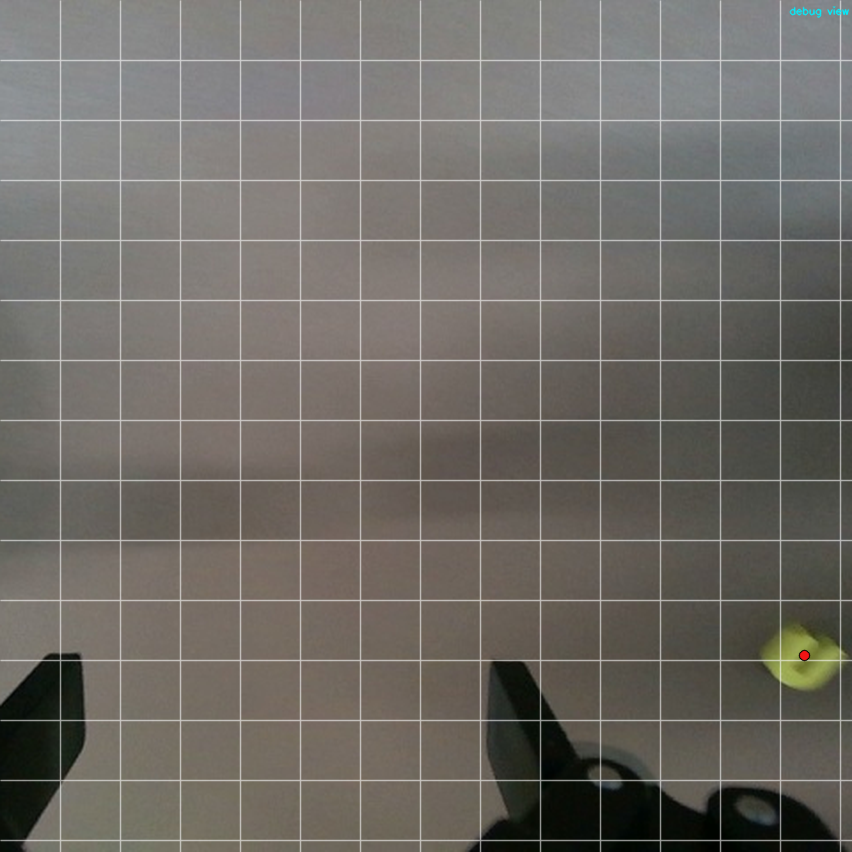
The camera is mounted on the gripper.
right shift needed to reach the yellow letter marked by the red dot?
yes

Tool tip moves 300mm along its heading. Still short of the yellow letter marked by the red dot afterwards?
no

